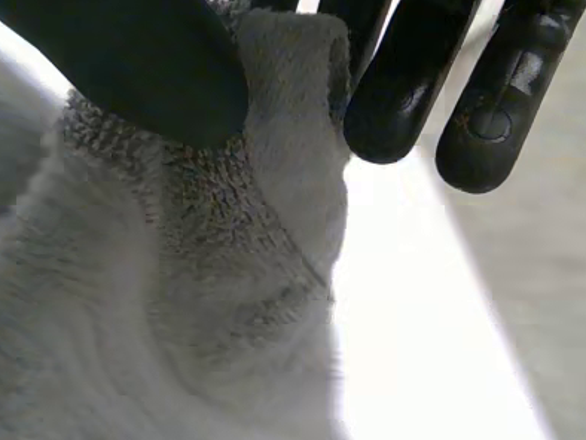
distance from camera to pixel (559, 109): 70.1 cm
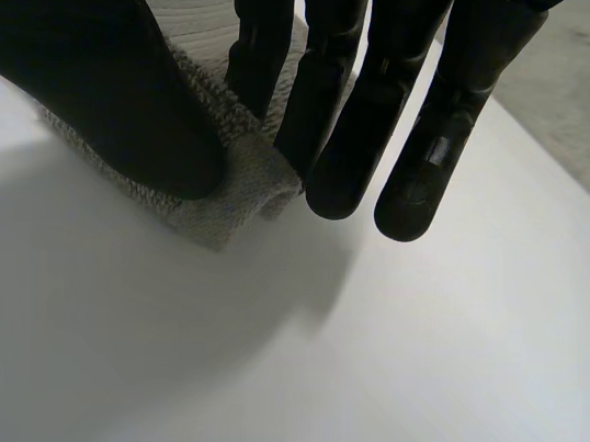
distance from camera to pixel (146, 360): 20.2 cm
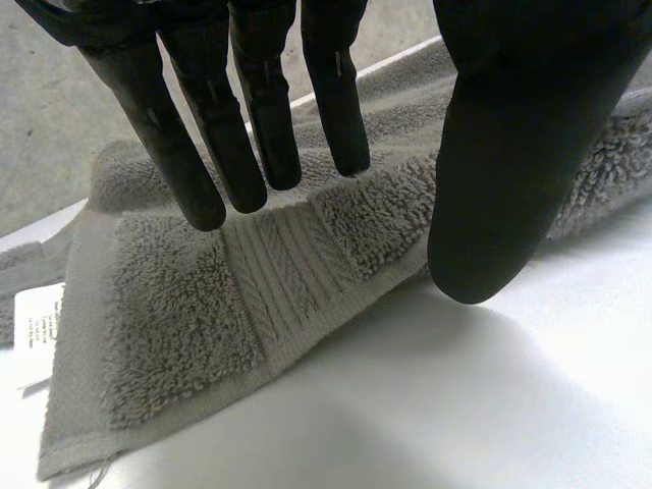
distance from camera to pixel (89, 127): 54.9 cm
